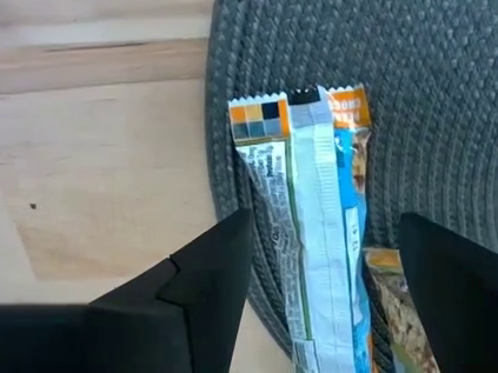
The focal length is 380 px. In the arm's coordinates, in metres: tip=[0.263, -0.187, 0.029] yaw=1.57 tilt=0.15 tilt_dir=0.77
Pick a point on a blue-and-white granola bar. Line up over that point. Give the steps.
Blue-and-white granola bar: at (324, 232)
Where the gripper would land: (327, 212)
Gap right in the picture ≈ -0.001 m
Gap up in the picture ≈ -0.008 m
Picture right, in the arm's axes = (cos(yaw), sin(yaw)) = (cos(1.57), sin(1.57)) = (0.001, 1.000)
Picture up, in the arm's axes = (-sin(yaw), cos(yaw)) = (-1.000, 0.001)
Move = gap right × picture right + gap up × picture up = -0.001 × (0.001, 1.000) + (-0.008) × (-1.000, 0.001) = (0.008, -0.001) m
New position = tip + move = (0.263, -0.187) + (0.008, -0.001) = (0.271, -0.188) m
Length of the move = √(0.008² + (-0.001)²) = 0.008 m
Already lined up (within 0.02 m)? 0.008 < 0.02, so yes
